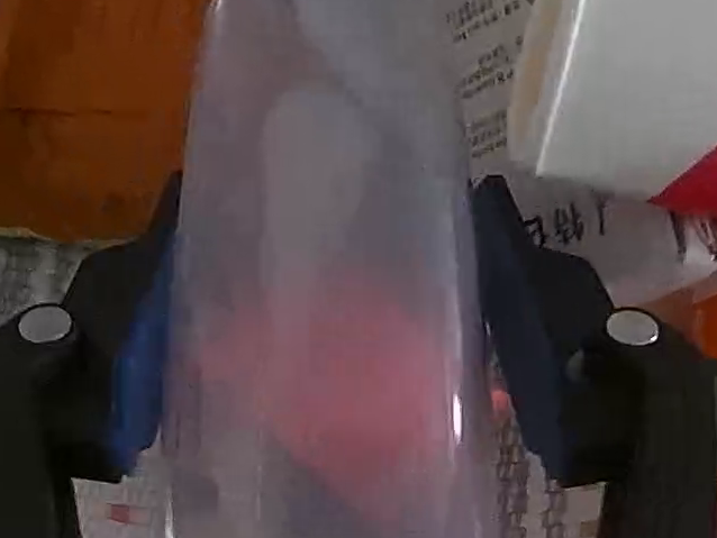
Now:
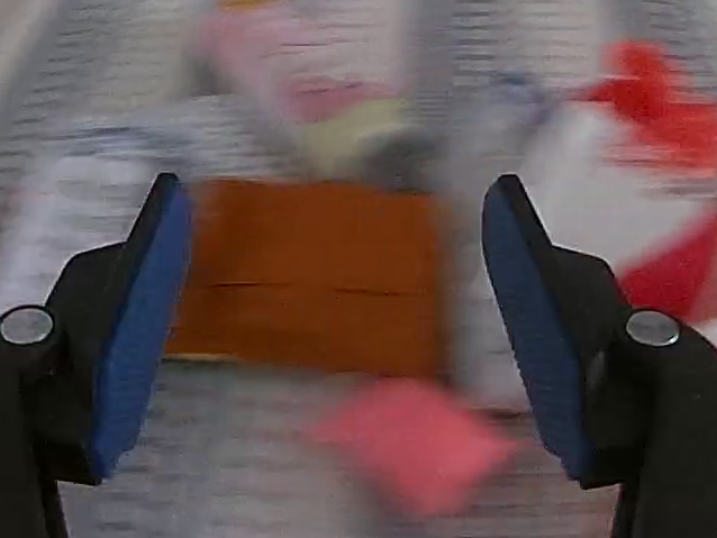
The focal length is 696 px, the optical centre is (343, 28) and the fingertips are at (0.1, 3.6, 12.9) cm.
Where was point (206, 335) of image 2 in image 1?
[2, 198]
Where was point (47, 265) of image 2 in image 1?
out of view
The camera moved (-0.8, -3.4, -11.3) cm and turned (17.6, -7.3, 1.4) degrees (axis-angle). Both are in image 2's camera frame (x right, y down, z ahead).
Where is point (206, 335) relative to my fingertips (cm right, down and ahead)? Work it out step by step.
In image 1: (2, 198)
Lens distortion: too large to triangulate
Depth by eye ~ 25.2 cm
Right of the camera ~ -5.4 cm
Down from the camera ~ 12.1 cm
From the fingertips = (right, down, depth) - fingertips = (-5.4, 12.1, 25.2) - (0.1, 3.6, 12.9) = (-5.5, 8.5, 12.3) cm
Between the fingers? no
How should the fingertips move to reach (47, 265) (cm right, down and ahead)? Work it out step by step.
In image 1: out of view, so can't triangulate
Depth by eye ~ 23.9 cm
Right of the camera ~ -11.4 cm
Down from the camera ~ 9.1 cm
From the fingertips = (right, down, depth) - fingertips = (-11.4, 9.1, 23.9) - (0.1, 3.6, 12.9) = (-11.5, 5.5, 11.0) cm
Between the fingers? no
